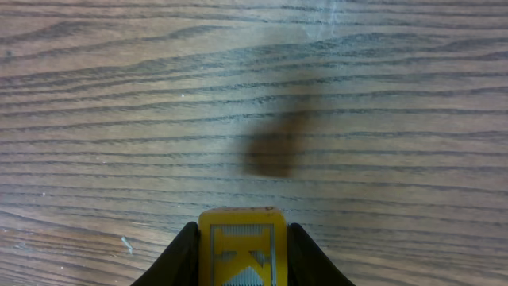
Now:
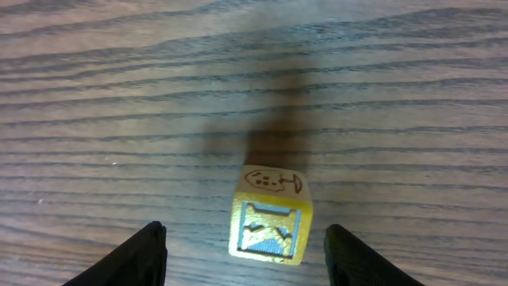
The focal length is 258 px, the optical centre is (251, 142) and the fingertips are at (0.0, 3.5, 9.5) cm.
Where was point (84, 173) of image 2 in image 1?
[79, 170]
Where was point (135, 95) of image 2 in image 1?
[119, 105]
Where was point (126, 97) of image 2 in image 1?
[113, 107]
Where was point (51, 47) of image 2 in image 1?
[53, 66]
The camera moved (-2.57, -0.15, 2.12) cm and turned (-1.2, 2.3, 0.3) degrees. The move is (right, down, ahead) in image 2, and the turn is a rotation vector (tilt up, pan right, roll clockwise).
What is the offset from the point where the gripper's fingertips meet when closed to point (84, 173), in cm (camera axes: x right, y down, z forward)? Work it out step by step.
In image 1: (79, 170)
Lens distortion: small
With the camera's turn undone = (79, 170) rotated by (1.2, -2.3, -0.3) degrees = (64, 166)
Shift in x = 64 - 84 = -20 px
Pixels from centre = 64 - 251 = -187 px
Depth = (focal length * move right - pixels from centre * move ahead) / shift = (258 * (-2.57) - (-187) * 2.12) / (-20) = (-663.06 - (-396.44)) / (-20) = -266.62 / (-20) = 13.3 cm
Right of the camera = (x - centre x) * depth / focal length = (84 - 251) * 13.3 / 258 = -8.6 cm
Down from the camera = (y - centre y) * depth / focal length = (173 - 142) * 13.3 / 258 = 1.6 cm
From the fingertips = (right, down, depth) - fingertips = (-8.6, 1.6, 13.3) - (0.0, 3.5, 9.5) = (-8.6, -1.9, 3.8) cm
Between the fingers? no
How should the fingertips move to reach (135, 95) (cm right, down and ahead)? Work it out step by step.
In image 1: (119, 105)
Lens distortion: small
With the camera's turn undone = (119, 105) rotated by (1.2, -2.3, -0.3) degrees = (105, 99)
Shift in x = 105 - 135 = -30 px
Pixels from centre = 105 - 251 = -146 px
Depth = (focal length * move right - pixels from centre * move ahead) / shift = (258 * (-2.57) - (-146) * 2.12) / (-30) = (-663.06 - (-309.52)) / (-30) = -353.54 / (-30) = 11.8 cm
Right of the camera = (x - centre x) * depth / focal length = (135 - 251) * 11.8 / 258 = -5.3 cm
Down from the camera = (y - centre y) * depth / focal length = (95 - 142) * 11.8 / 258 = -2.1 cm
From the fingertips = (right, down, depth) - fingertips = (-5.3, -2.1, 11.8) - (0.0, 3.5, 9.5) = (-5.3, -5.6, 2.3) cm
Between the fingers? no
